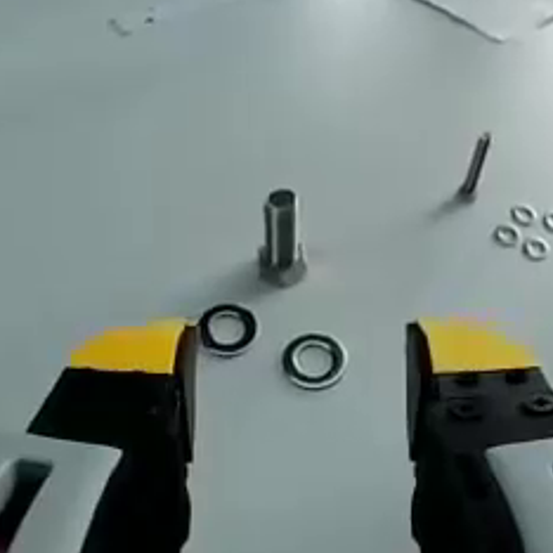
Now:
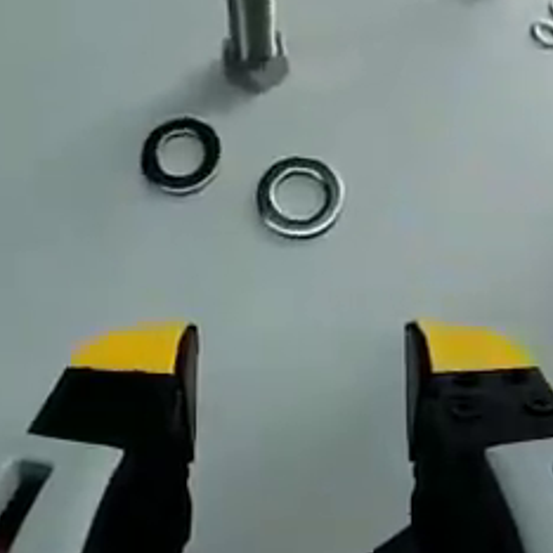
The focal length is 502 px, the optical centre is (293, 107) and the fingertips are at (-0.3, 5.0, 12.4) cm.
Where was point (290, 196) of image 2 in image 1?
[308, 360]
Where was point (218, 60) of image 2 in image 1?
[254, 261]
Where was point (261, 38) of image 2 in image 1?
[287, 250]
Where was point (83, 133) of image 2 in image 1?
[131, 302]
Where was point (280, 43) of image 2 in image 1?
[300, 251]
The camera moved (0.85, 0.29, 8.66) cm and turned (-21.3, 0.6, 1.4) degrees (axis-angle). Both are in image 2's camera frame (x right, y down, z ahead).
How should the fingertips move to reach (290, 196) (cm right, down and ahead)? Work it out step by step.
In image 1: (308, 360)
Lens distortion: too large to triangulate
Depth by eye ≈ 20.9 cm
Right of the camera = (x − centre x) × depth ÷ focal length = (290 − 293) × 20.9 ÷ 502 = -0.1 cm
Down from the camera = (y − centre y) × depth ÷ focal length = (196 − 107) × 20.9 ÷ 502 = 3.7 cm
Offset = (right, down, depth) − fingertips = (-0.1, 3.7, 20.9) − (-0.3, 5.0, 12.4) = (0.2, -1.3, 8.5) cm
Would closing now pinch that exact spot? no
